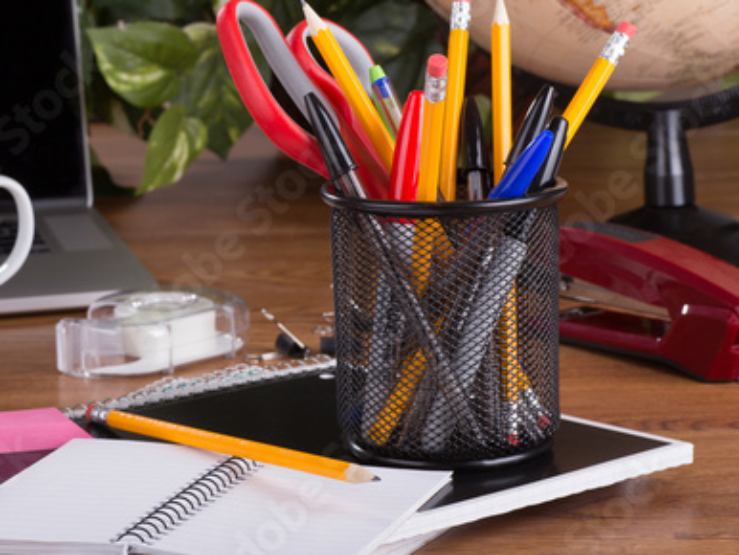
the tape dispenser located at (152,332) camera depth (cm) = 92.0
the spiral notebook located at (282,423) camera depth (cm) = 78.9
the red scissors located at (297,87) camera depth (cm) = 76.6
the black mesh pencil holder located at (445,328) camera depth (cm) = 73.0
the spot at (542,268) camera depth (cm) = 75.5
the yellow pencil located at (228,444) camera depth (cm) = 73.6
